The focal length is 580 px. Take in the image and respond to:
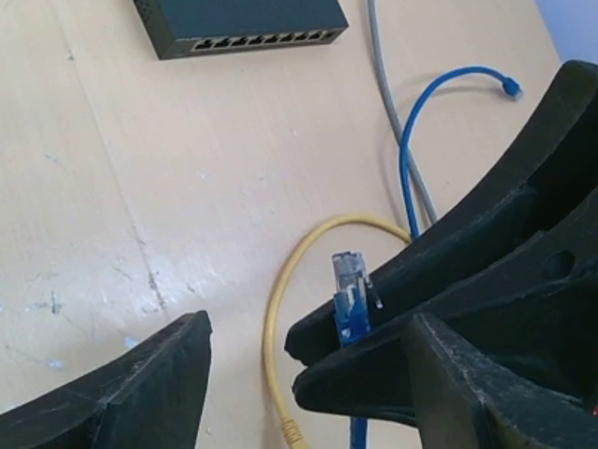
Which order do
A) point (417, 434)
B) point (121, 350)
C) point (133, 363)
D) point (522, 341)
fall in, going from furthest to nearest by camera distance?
1. point (417, 434)
2. point (121, 350)
3. point (522, 341)
4. point (133, 363)

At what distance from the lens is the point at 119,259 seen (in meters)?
0.322

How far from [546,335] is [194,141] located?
0.271 meters

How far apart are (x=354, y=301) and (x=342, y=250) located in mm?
256

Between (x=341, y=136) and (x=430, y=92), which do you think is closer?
(x=341, y=136)

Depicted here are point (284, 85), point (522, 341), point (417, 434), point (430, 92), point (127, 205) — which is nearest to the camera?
point (522, 341)

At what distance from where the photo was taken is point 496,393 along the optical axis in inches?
3.42

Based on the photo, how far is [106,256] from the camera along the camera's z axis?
31.8 centimetres

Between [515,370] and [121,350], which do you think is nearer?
[515,370]

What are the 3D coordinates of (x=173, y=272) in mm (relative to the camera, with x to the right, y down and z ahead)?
(-72, 28, 337)

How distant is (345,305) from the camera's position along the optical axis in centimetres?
15.8

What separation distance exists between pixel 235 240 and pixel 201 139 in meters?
0.069

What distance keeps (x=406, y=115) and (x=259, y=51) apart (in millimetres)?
143

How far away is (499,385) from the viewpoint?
9.0cm

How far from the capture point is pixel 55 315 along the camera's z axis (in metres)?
0.294

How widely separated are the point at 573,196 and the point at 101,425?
0.457 feet

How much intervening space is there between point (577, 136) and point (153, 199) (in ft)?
0.817

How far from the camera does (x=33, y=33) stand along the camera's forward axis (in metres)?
0.339

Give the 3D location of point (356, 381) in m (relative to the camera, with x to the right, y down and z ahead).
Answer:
(0.016, 0.043, 0.157)

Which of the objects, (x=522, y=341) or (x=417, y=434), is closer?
(x=522, y=341)

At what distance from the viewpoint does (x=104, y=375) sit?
10.0cm

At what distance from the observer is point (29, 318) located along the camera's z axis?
28.7 cm

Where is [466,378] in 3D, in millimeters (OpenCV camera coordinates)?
(28, 26, 94)
